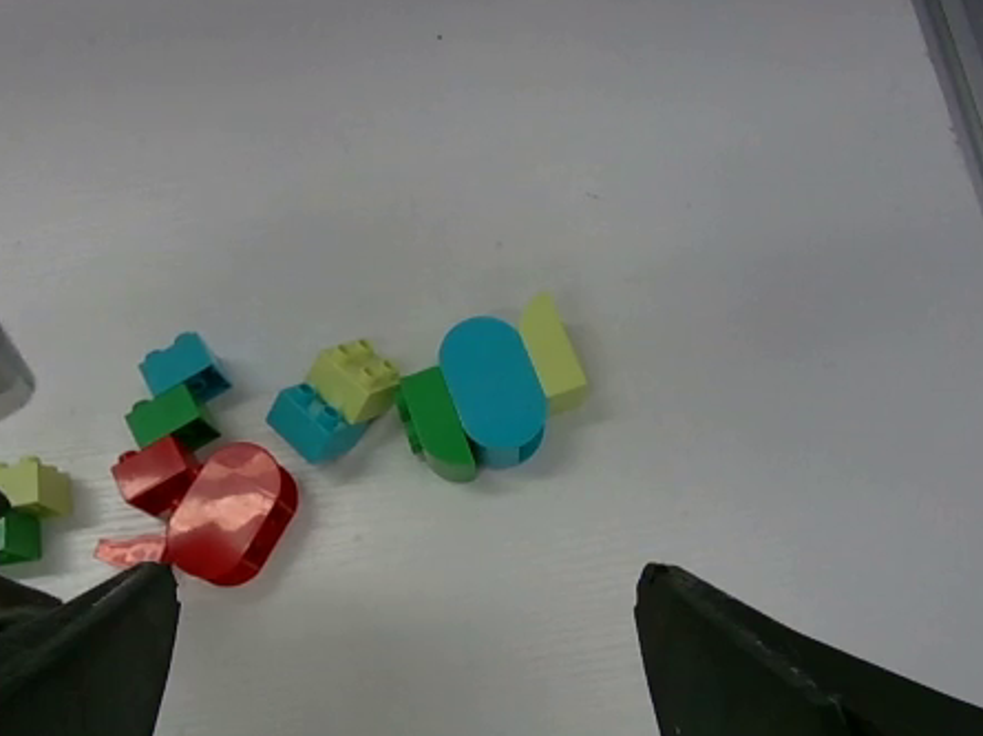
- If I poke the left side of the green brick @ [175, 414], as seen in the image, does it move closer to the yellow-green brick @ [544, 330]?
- yes
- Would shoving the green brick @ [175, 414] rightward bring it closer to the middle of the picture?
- yes
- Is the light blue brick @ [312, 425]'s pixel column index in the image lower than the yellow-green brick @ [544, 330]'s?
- yes
